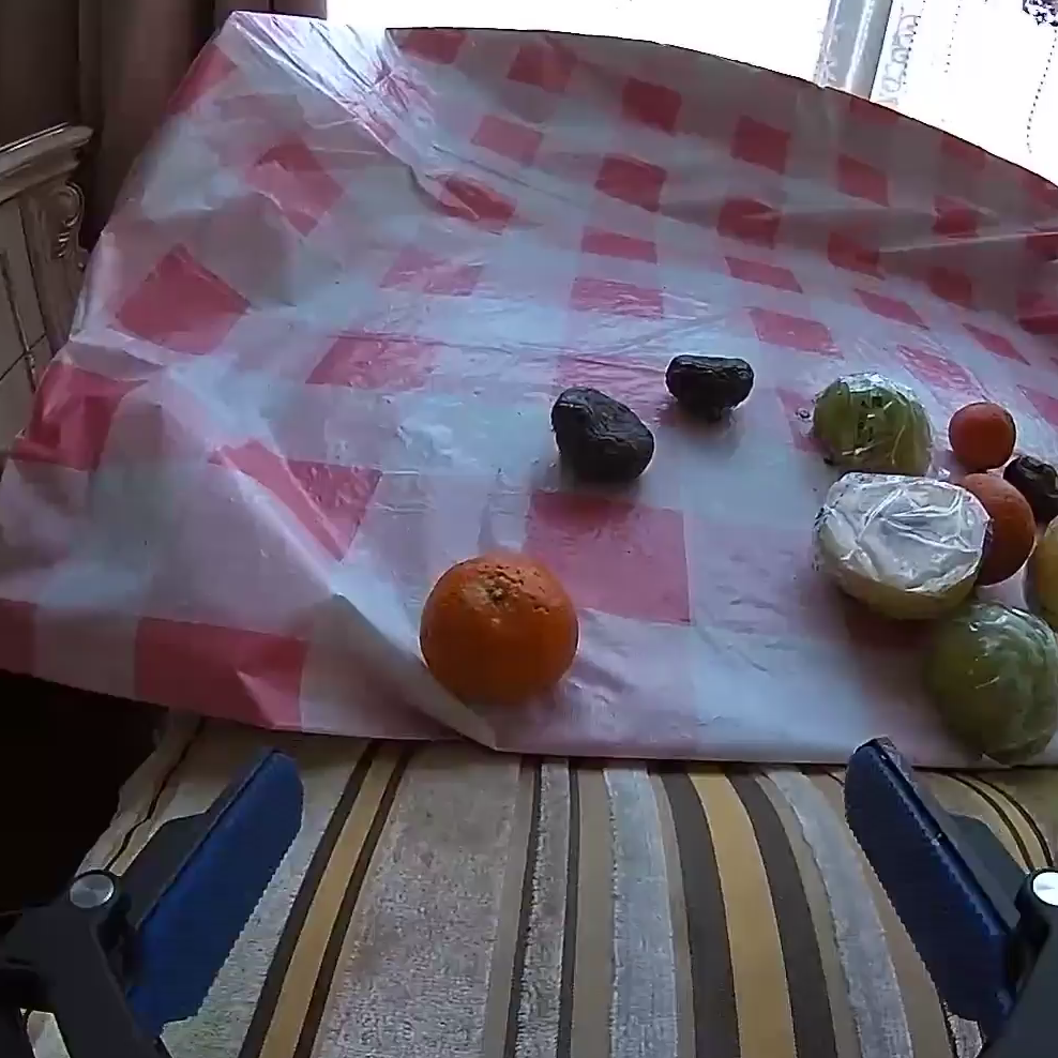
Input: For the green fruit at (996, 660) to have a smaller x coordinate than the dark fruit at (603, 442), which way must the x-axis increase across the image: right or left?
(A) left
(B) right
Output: A
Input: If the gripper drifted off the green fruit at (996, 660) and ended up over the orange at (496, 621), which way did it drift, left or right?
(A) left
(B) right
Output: A
